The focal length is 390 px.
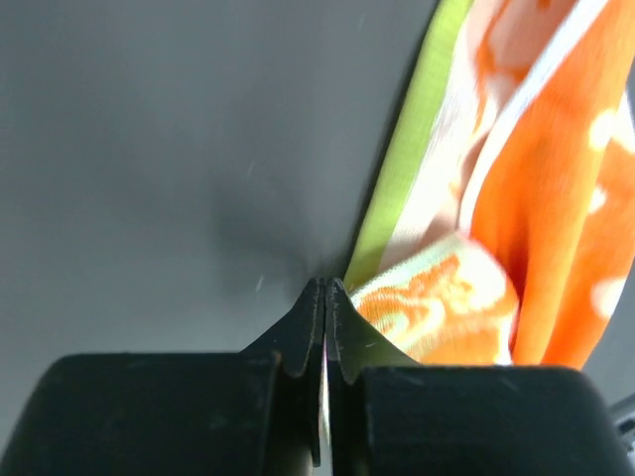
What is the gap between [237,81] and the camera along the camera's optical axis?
11.8cm

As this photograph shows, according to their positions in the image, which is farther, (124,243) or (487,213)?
(487,213)

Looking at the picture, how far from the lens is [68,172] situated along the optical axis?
0.107 metres

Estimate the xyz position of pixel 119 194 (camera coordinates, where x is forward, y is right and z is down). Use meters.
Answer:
(0.115, -0.061, -0.013)

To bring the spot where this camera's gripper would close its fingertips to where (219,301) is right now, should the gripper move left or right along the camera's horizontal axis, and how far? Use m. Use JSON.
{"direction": "left", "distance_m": 0.040}

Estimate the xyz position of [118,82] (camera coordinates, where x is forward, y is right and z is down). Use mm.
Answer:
(104, -55, -42)

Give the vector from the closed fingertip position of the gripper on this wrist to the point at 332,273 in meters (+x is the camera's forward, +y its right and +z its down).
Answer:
(0.016, 0.003, -0.004)

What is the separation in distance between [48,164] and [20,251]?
1.06 inches

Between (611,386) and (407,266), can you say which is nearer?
(407,266)

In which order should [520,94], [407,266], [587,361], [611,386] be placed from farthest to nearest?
[611,386] → [587,361] → [407,266] → [520,94]

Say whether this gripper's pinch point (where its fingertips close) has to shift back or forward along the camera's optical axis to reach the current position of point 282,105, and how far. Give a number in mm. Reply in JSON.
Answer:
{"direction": "back", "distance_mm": 22}

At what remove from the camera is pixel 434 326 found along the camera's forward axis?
0.173 metres

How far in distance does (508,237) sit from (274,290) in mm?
110

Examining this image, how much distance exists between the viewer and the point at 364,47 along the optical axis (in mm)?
132

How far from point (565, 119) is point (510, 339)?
0.367 feet

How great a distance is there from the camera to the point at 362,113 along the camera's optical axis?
142 mm

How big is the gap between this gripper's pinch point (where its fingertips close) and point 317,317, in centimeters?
4.7

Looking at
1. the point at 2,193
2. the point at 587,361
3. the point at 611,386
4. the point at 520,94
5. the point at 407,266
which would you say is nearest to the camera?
the point at 2,193

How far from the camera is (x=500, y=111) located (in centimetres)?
14.9

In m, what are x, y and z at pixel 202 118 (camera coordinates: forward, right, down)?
(0.117, -0.036, -0.037)

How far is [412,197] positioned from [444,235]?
0.116 feet

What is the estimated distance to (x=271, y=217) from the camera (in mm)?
142

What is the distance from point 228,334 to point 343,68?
0.354 feet

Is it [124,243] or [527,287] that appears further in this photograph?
[527,287]

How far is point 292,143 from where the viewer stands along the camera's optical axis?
0.439ft

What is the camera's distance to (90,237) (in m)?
0.116

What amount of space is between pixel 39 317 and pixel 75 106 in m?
0.065
